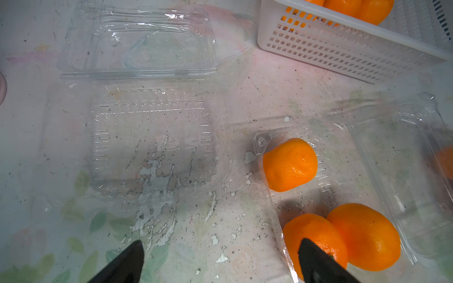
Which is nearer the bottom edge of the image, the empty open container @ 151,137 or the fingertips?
The fingertips.
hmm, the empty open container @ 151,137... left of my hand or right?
Left.
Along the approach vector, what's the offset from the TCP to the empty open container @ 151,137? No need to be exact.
0.16 metres.
